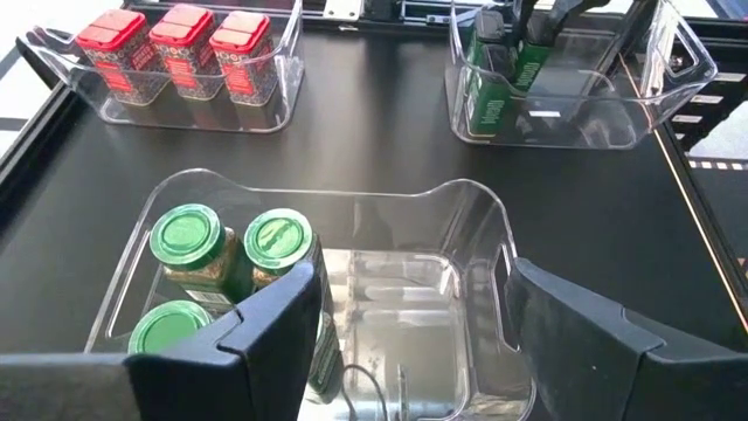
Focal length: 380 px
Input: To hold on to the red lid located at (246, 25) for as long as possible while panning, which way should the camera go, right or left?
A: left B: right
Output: A
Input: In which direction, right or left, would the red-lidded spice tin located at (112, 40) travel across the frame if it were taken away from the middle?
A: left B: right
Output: A
